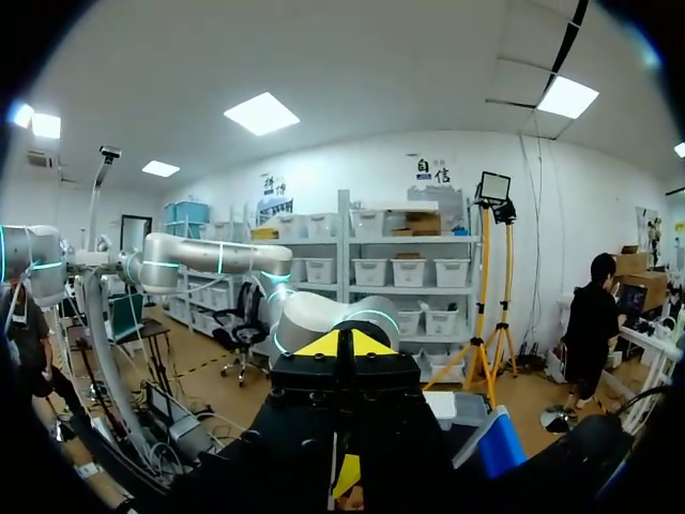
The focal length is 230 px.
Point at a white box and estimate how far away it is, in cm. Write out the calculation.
Location: (369, 270)
Edges: (355, 271), (385, 271)
Span in the image = 385 - 355 = 30 px
Actual span ≈ 25.1 cm
Distance = focal length · actual span / span in the image = 230 · 25.1 / 30 = 192.4 cm
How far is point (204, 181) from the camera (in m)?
3.415
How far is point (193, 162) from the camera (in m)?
2.772
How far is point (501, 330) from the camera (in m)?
1.510
